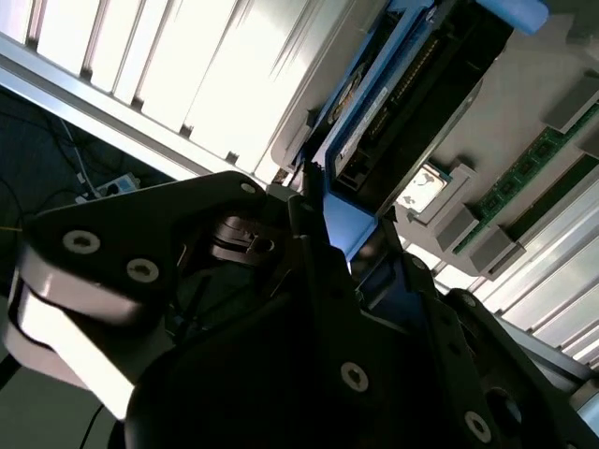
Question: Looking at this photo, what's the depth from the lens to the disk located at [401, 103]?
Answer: 4.7in

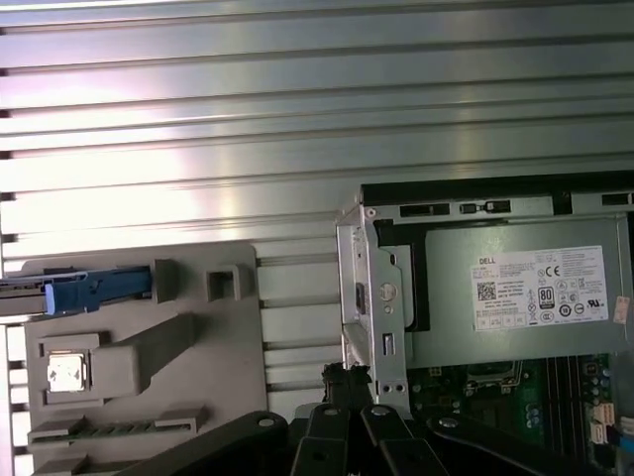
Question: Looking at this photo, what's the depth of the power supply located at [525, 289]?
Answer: 8.6in

